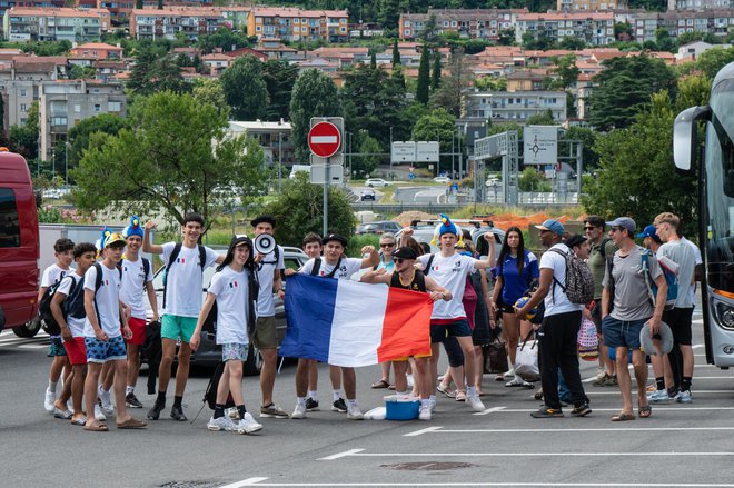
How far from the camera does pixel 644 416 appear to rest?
14.2 m

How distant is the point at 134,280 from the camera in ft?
50.5

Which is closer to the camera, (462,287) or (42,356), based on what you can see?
(462,287)

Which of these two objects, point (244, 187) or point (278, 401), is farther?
point (244, 187)

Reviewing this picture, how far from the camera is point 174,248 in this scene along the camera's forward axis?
14.8 m

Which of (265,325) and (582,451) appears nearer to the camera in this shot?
(582,451)

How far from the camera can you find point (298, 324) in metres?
15.3

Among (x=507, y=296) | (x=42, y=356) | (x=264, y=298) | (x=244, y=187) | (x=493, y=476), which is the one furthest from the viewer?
(x=244, y=187)

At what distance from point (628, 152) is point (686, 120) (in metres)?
40.9

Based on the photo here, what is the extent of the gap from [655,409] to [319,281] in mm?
3555

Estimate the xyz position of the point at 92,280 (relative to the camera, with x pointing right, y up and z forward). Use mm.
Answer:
(-2496, -334, 13867)

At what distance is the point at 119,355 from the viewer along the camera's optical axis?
1403cm

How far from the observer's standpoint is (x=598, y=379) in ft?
57.3

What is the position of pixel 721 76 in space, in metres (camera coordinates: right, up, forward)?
(3.77, 1.79, 16.20)

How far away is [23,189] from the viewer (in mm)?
22125

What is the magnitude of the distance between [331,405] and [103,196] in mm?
53203

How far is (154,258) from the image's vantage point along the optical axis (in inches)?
1800

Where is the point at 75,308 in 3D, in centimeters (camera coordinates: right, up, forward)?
(-270, -60, 1409)

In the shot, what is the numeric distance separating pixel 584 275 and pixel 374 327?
2.20 m

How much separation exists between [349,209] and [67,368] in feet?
130

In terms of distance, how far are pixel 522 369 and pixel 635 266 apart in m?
3.24

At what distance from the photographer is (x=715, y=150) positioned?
628 inches

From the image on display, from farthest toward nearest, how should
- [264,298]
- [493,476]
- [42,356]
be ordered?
[42,356] → [264,298] → [493,476]
